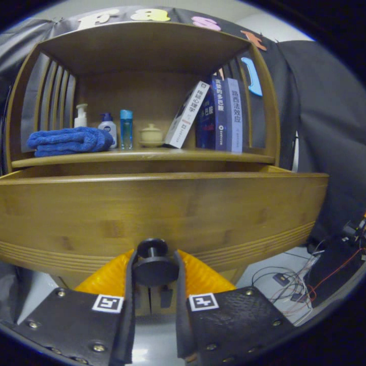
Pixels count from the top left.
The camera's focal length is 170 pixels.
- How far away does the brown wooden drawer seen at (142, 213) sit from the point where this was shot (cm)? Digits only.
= 14.3
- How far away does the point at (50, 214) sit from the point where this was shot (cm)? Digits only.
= 12.0
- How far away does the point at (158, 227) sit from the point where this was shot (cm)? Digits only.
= 15.0
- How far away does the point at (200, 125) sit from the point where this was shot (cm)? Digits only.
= 53.6
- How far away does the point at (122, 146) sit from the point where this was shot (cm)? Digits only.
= 49.7
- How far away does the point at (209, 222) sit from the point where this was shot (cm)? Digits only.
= 16.1
